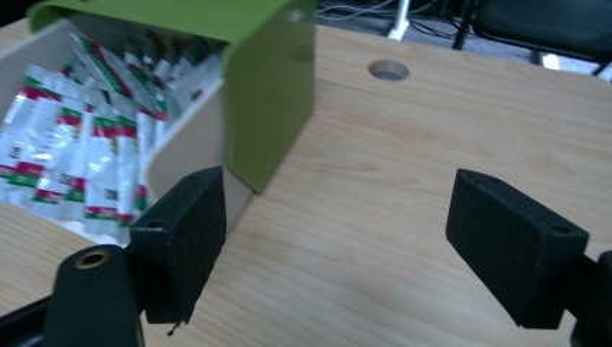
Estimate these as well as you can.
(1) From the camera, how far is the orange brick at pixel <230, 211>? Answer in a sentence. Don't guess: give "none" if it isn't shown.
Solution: none
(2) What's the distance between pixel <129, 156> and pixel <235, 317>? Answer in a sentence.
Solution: Pixel <235, 317> lies at a distance from pixel <129, 156> of about 115 millimetres.
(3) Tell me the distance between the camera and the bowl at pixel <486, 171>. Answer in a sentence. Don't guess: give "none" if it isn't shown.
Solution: none
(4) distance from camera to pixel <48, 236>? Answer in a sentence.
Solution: Looking through the camera, pixel <48, 236> is about 232 millimetres away.
